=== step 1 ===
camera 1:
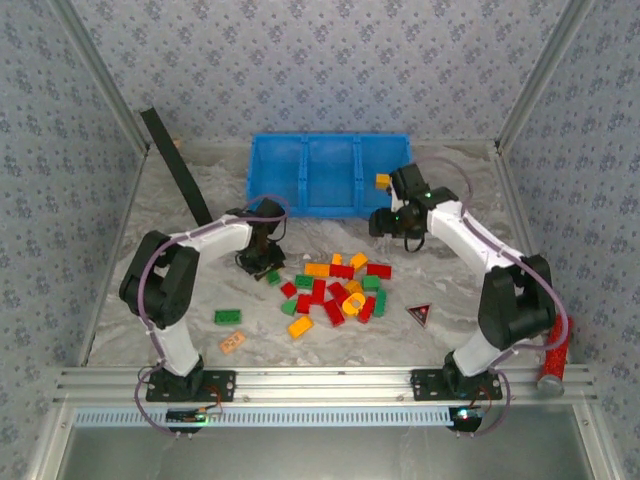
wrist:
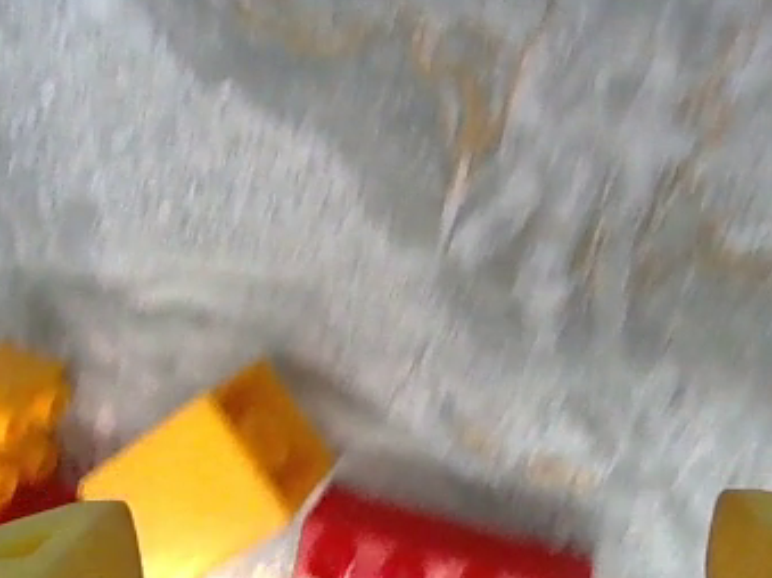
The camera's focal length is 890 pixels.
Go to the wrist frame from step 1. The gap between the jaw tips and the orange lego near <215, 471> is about 10 cm.
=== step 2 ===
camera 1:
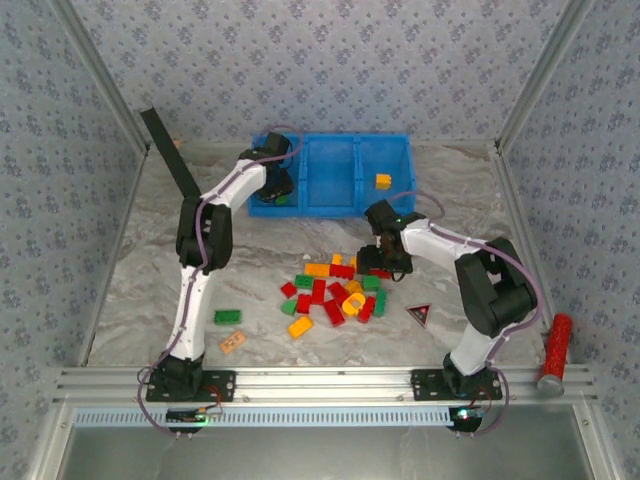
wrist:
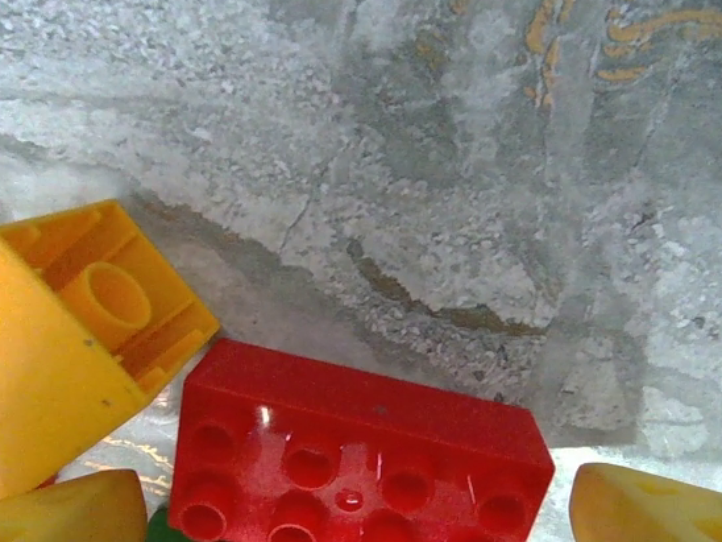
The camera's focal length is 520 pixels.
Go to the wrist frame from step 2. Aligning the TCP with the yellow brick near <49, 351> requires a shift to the left.
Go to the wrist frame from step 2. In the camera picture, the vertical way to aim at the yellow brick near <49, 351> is up.
